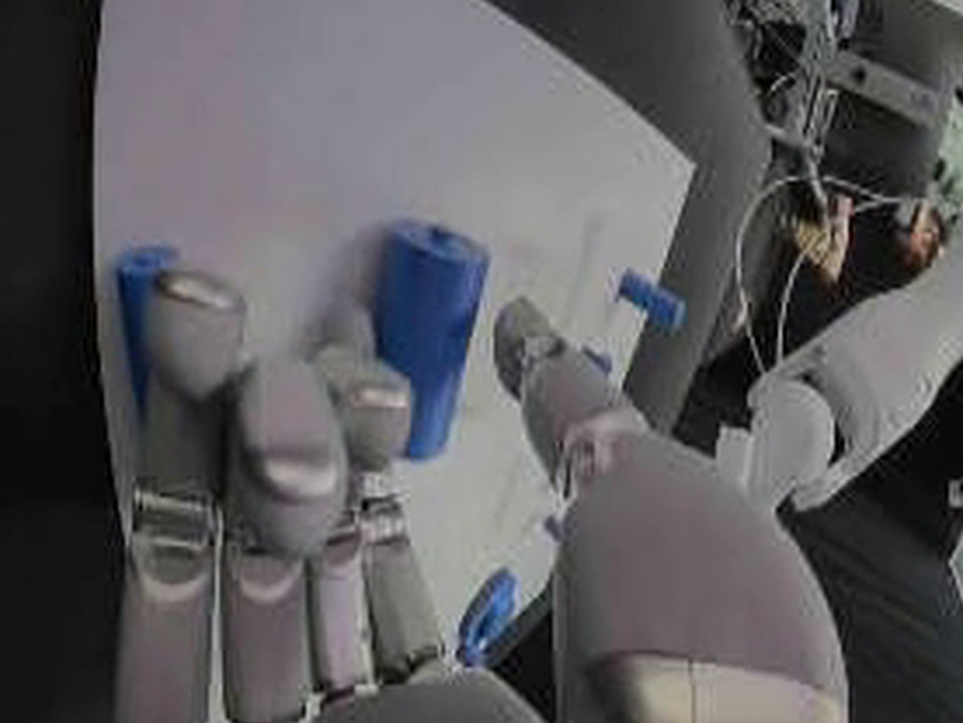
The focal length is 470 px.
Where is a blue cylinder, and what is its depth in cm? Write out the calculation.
Location: (429, 300)
Edge pixels: (376, 330), (468, 351)
Span in pixels = √((468 - 376)² + (351 - 330)²) = 94 px
Physical span ≈ 2.9 cm
Distance = focal length · physical span / span in pixels = 470 · 2.9 / 94 = 14.5 cm
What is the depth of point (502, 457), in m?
0.278
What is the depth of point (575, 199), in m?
0.220
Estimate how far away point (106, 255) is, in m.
0.087
